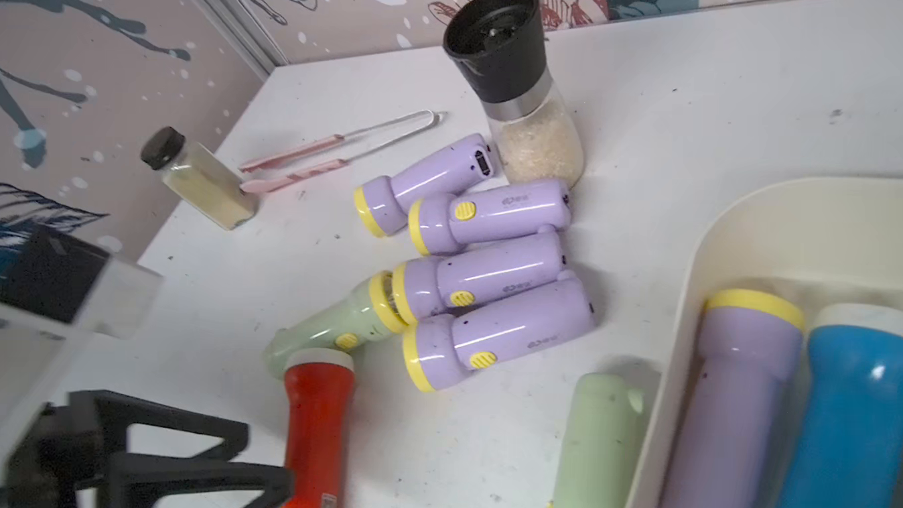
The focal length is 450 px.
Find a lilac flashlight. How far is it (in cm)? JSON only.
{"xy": [542, 317], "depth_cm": 27.6}
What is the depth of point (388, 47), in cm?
62.2
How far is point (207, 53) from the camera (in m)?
0.662
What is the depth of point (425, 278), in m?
0.315
